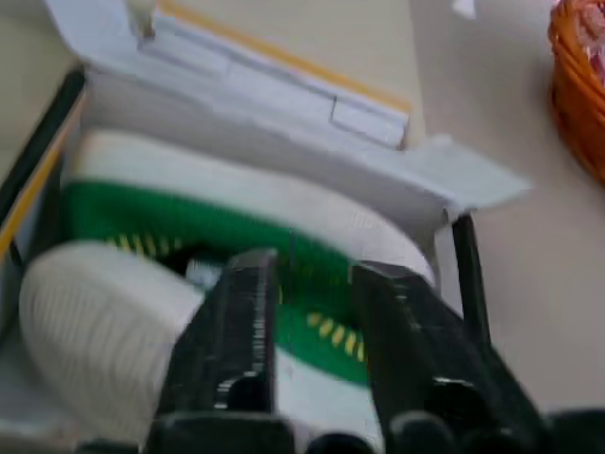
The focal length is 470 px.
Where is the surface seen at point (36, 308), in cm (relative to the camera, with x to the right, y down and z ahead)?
(-8.1, 2.5, 14.0)

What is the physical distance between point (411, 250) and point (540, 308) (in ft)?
0.456

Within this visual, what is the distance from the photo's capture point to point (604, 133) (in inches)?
12.53

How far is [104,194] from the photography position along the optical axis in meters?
0.155

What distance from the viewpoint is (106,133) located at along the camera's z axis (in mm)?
170

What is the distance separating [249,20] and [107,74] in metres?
0.152

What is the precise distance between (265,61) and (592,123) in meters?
0.224

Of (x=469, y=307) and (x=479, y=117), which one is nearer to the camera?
(x=469, y=307)

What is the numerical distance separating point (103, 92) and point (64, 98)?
2.0cm

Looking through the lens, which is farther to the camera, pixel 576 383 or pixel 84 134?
pixel 576 383

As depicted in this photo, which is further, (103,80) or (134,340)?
(103,80)

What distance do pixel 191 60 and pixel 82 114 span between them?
0.081 meters

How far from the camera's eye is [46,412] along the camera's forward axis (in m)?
0.151

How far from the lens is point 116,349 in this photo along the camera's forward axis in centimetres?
13.1

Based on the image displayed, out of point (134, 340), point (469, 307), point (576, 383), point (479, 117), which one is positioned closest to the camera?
point (134, 340)

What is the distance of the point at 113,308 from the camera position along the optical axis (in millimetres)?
134

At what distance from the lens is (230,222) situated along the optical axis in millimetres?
164

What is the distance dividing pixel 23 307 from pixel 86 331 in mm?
26

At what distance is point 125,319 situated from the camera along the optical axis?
13.3cm

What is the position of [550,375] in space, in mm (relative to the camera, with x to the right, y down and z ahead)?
(132, 79, 253)

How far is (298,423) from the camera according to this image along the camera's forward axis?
0.131 m

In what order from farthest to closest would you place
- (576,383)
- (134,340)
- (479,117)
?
1. (479,117)
2. (576,383)
3. (134,340)

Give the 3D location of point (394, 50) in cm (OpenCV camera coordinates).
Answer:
(6.9, -13.2, 36.3)
